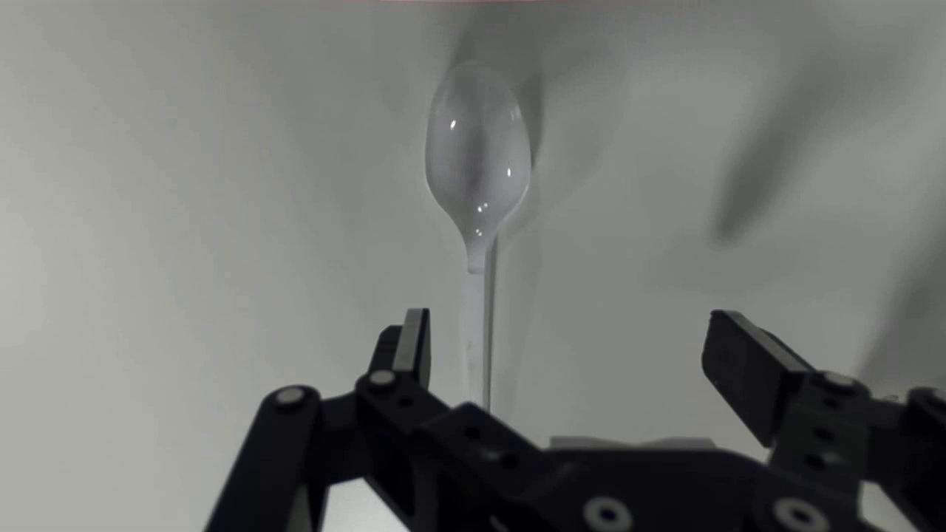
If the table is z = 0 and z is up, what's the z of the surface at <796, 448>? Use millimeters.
Its height is 102mm.

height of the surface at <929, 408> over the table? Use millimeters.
Its height is 82mm.

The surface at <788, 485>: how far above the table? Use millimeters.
It's 115mm up.

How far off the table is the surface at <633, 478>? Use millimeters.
It's 111mm up.

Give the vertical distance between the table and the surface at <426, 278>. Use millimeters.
It's 0mm up.

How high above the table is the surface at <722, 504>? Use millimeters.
It's 115mm up.

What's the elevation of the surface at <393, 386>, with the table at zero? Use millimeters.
Its height is 84mm.

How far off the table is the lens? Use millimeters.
It's 183mm up.

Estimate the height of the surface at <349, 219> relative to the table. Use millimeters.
Its height is 0mm.

